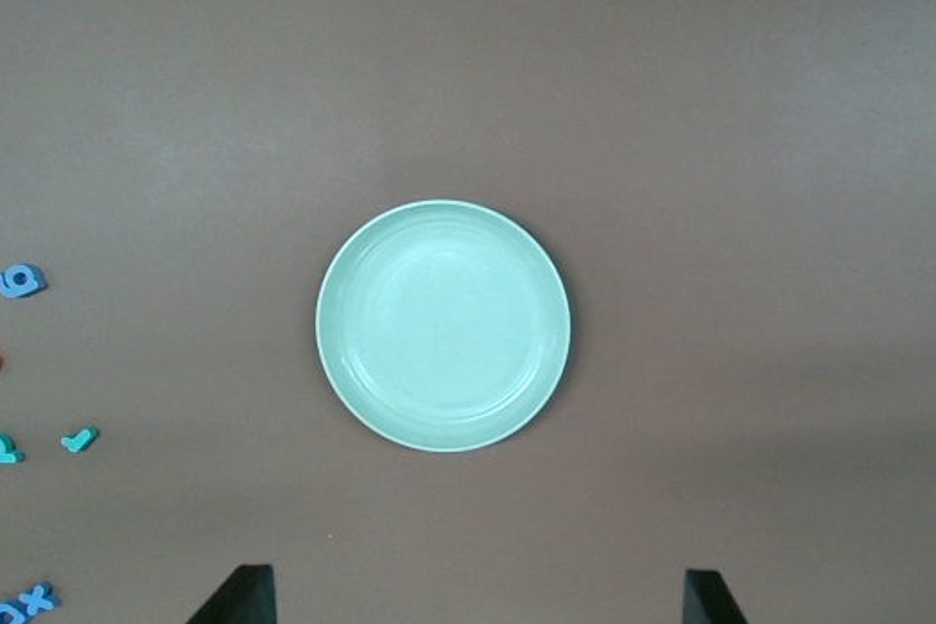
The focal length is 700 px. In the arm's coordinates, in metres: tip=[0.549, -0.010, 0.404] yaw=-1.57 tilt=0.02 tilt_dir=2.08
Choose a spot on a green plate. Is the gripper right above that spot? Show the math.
Green plate: at (442, 311)
Going straight down, the gripper lands at: (524, 343)
Error right in the picture: about -0.066 m
Error up in the picture: about 0.027 m
Picture right, in the arm's axes = (cos(yaw), sin(yaw)) = (cos(-1.57), sin(-1.57)) = (0.001, -1.000)
Picture up, in the arm's axes = (-sin(yaw), cos(yaw)) = (1.000, 0.001)
Move = error right * picture right + error up * picture up = -0.066 * (0.001, -1.000) + 0.027 * (1.000, 0.001) = (0.027, 0.066) m
New position = tip + move = (0.549, -0.010) + (0.027, 0.066) = (0.576, 0.056) m
Length of the move = sqrt(0.027^2 + 0.066^2) = 0.071 m
Lined up (within 0.02 m)? 0.071 >= 0.02, so no
